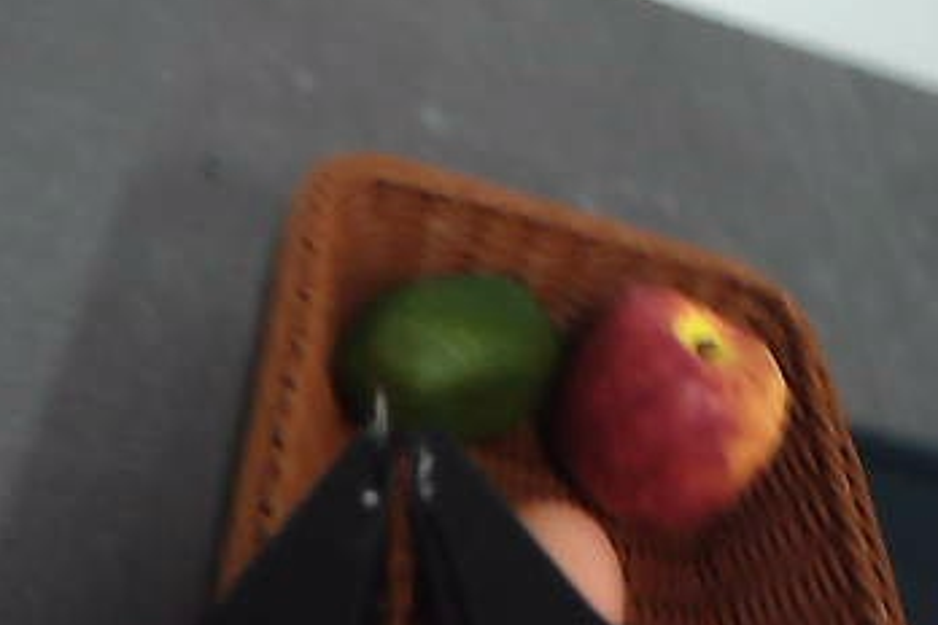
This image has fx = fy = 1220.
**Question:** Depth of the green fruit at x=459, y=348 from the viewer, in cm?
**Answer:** That's 38.1 cm.

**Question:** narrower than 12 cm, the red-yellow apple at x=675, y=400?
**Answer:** Yes

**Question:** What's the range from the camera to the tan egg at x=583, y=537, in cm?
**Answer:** It's roughly 35.9 cm from the lens.

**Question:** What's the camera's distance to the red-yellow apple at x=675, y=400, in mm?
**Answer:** Depth: 377 mm.

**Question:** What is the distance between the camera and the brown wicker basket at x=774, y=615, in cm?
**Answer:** 38.1 cm.

